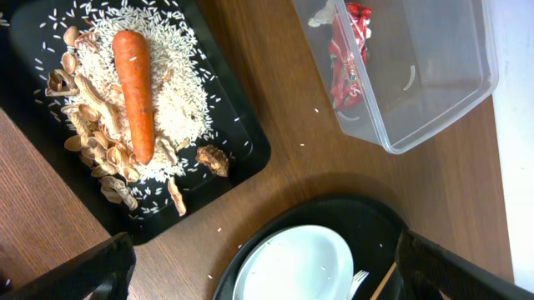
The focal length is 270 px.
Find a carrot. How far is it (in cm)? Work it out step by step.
Location: (130, 44)
Endpoints: (127, 30), (152, 156)
Size in the image = √((152 − 127)² + (156 − 30)²) = 128 px
True size ≈ 12.4 cm
Depth = focal length × true size ÷ size in the image = 270 × 12.4 ÷ 128 = 26.2 cm
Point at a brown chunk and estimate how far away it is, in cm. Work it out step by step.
Location: (212, 157)
Endpoints: (198, 147), (228, 170)
Size in the image = √((228 − 198)² + (170 − 147)²) = 38 px
True size ≈ 4.3 cm
Depth = focal length × true size ÷ size in the image = 270 × 4.3 ÷ 38 = 30.6 cm
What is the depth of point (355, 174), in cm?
40.5
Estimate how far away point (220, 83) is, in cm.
30.7
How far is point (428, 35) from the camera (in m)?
0.37
